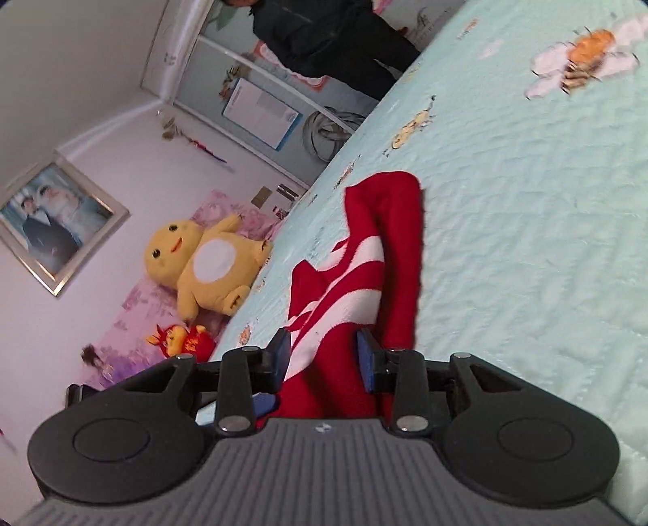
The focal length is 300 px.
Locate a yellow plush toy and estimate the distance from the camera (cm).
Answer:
(202, 263), 130.3 cm

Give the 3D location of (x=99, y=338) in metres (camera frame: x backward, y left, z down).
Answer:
(-1.103, 1.067, 0.353)

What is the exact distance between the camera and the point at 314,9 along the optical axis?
3.134 ft

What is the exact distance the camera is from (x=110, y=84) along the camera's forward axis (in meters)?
1.72

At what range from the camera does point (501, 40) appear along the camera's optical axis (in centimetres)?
28.1

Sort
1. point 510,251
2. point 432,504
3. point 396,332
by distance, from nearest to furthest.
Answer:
point 432,504 < point 510,251 < point 396,332

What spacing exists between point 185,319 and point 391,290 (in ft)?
4.21

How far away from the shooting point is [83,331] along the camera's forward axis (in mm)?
1155

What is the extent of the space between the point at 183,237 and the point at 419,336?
1394mm

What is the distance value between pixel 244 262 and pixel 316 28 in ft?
3.61

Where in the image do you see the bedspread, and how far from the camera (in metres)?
(546,242), 0.109 metres

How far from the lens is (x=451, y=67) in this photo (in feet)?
1.44

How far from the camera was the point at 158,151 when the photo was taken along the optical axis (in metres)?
1.97

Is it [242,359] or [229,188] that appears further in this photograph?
[229,188]

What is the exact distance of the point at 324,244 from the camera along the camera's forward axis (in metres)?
0.52

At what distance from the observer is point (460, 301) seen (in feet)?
0.48

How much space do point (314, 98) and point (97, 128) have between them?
5.818 ft

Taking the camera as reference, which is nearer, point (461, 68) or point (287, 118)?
point (461, 68)

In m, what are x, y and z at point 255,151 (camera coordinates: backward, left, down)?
(-2.486, 0.620, -0.987)
